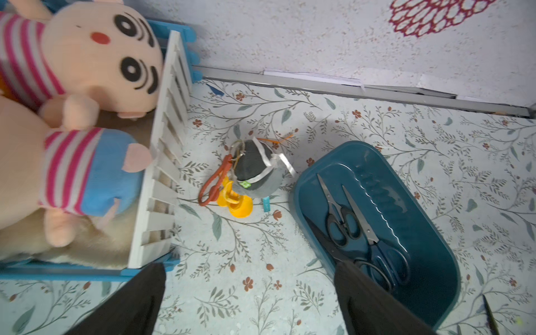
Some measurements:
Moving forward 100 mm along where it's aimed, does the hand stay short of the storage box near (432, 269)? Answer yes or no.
Yes
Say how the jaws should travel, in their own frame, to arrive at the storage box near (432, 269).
Right by 261 mm / down by 163 mm / forward by 118 mm
